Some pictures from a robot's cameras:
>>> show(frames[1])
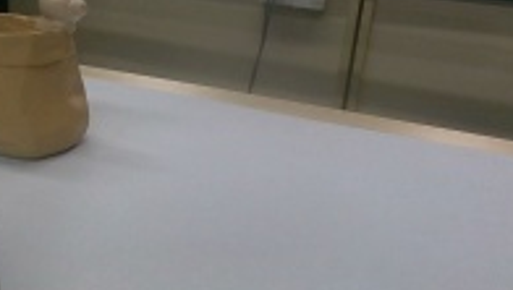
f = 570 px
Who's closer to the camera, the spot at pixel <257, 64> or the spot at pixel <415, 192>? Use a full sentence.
The nearer to the camera, of the spot at pixel <257, 64> and the spot at pixel <415, 192>, is the spot at pixel <415, 192>.

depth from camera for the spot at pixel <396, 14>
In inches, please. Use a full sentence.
Looking through the camera, the spot at pixel <396, 14> is about 58.8 inches away.

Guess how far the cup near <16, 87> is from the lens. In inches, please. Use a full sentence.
In camera coordinates, the cup near <16, 87> has a depth of 13.2 inches.

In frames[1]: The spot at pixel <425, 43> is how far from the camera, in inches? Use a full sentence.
The distance between the lens and the spot at pixel <425, 43> is 58.9 inches.

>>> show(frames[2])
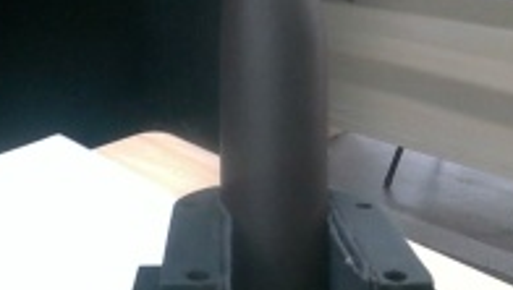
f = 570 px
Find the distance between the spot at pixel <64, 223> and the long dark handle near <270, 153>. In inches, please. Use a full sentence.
The distance of the spot at pixel <64, 223> from the long dark handle near <270, 153> is about 11.6 inches.

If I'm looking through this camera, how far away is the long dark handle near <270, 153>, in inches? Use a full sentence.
Measured from the camera, the long dark handle near <270, 153> is 3.6 inches away.

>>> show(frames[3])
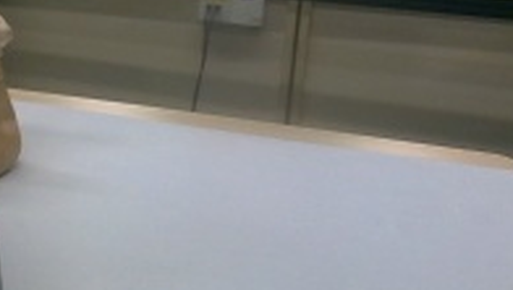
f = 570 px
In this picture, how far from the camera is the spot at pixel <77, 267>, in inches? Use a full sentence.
The estimated depth of the spot at pixel <77, 267> from the camera is 10.6 inches.

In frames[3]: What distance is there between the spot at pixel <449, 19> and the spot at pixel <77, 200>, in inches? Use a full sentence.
Measured point to point, the spot at pixel <449, 19> and the spot at pixel <77, 200> are 51.5 inches apart.

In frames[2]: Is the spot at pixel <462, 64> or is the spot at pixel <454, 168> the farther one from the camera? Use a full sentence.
Checking the spot at pixel <462, 64> against the spot at pixel <454, 168>, the farther from the camera turns out to be the spot at pixel <454, 168>.

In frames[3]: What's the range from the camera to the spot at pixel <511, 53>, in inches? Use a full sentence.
In camera coordinates, the spot at pixel <511, 53> has a depth of 57.4 inches.

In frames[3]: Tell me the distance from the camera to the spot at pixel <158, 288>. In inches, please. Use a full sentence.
Relative to the camera, the spot at pixel <158, 288> sits at a depth of 10.2 inches.

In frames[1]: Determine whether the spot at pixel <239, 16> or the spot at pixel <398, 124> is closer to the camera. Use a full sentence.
Comparing the spot at pixel <239, 16> with the spot at pixel <398, 124>, the nearer to the camera is the spot at pixel <398, 124>.

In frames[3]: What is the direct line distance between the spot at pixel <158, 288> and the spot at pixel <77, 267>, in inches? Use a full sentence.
In the real scene, the spot at pixel <158, 288> and the spot at pixel <77, 267> are separated by 1.7 inches, point to point.

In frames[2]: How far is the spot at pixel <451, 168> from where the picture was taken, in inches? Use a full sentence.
The camera is separated from the spot at pixel <451, 168> by 79.7 inches.

